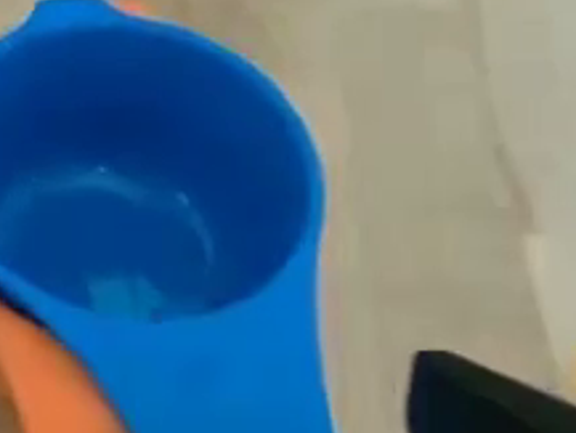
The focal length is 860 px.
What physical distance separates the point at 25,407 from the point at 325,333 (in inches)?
4.00

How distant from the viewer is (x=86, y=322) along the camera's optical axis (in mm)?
145

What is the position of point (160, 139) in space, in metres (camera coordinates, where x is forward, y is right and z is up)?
(0.206, -0.031, 0.019)

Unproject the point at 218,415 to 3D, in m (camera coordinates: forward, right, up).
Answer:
(0.148, -0.012, -0.034)

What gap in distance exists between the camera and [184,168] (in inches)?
8.23

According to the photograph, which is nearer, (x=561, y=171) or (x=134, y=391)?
(x=134, y=391)

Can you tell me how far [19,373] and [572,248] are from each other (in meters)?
0.178

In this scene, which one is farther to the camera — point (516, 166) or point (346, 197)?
point (516, 166)

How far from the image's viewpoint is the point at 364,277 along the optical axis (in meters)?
0.239

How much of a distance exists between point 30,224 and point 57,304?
0.062m

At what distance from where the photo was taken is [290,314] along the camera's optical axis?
0.527ft

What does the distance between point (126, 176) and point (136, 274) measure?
2.5cm

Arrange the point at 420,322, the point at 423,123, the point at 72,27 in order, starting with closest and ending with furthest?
the point at 72,27 → the point at 420,322 → the point at 423,123

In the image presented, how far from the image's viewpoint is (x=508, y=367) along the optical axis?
236mm

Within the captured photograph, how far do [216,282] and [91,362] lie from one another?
2.65 inches

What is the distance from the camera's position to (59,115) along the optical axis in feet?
0.633

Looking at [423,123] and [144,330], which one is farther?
[423,123]

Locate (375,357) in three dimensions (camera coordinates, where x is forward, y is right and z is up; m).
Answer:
(0.226, 0.021, -0.036)

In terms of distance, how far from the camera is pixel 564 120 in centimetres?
29.9

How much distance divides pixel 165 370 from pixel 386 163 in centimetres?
13.5

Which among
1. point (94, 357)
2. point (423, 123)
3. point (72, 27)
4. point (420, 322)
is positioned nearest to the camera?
point (94, 357)

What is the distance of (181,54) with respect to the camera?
19.2cm

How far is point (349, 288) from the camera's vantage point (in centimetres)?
23.6
